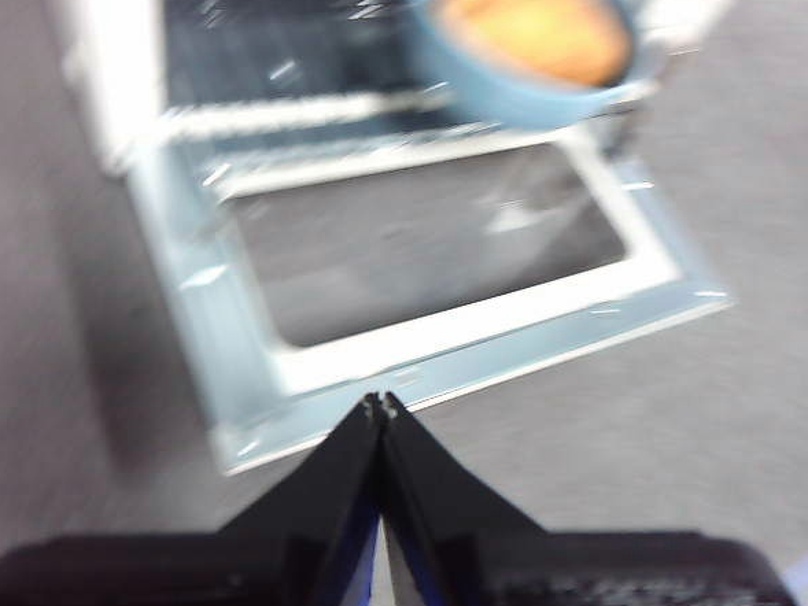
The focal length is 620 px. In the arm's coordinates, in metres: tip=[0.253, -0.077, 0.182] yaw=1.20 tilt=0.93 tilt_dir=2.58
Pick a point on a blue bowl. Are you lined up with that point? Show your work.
Blue bowl: at (493, 93)
Spot straight below the gripper: (281, 564)
Error right in the picture ≈ 0.077 m
Error up in the picture ≈ 0.204 m
Picture right, in the arm's axes = (cos(yaw), sin(yaw)) = (cos(1.20), sin(1.20)) = (0.362, 0.932)
Picture up, in the arm's axes = (-sin(yaw), cos(yaw)) = (-0.932, 0.362)
Move = error right × picture right + error up × picture up = 0.077 × (0.362, 0.932) + 0.204 × (-0.932, 0.362) = (-0.162, 0.146) m
Goal = tip + move = (0.253, -0.077) + (-0.162, 0.146) = (0.091, 0.069) m
Distance to move = √((-0.162)² + 0.146²) = 0.218 m
Lined up (within 0.02 m)? 0.218 ≥ 0.02, so no
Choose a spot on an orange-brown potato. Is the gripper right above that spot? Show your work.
Orange-brown potato: at (548, 25)
Spot straight below the gripper: (281, 564)
Error right in the picture ≈ 0.108 m
Error up in the picture ≈ 0.254 m
Picture right, in the arm's axes = (cos(yaw), sin(yaw)) = (cos(1.20), sin(1.20)) = (0.362, 0.932)
Picture up, in the arm's axes = (-sin(yaw), cos(yaw)) = (-0.932, 0.362)
Move = error right × picture right + error up × picture up = 0.108 × (0.362, 0.932) + 0.254 × (-0.932, 0.362) = (-0.198, 0.193) m
Goal = tip + move = (0.253, -0.077) + (-0.198, 0.193) = (0.055, 0.116) m
Distance to move = √((-0.198)² + 0.193²) = 0.277 m
Lined up (within 0.02 m)? 0.277 ≥ 0.02, so no
